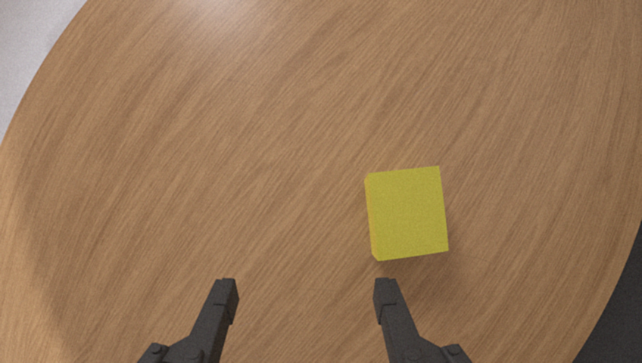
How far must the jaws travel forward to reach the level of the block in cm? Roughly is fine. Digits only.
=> 5
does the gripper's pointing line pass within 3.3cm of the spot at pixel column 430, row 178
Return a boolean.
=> false
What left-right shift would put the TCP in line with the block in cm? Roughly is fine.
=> right: 6
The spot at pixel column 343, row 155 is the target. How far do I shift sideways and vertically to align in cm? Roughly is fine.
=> right: 2, then up: 3
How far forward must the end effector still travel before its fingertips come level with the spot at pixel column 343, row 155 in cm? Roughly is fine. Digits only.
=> 10
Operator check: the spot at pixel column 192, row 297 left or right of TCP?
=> left
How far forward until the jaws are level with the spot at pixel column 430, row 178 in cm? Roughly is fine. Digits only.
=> 6
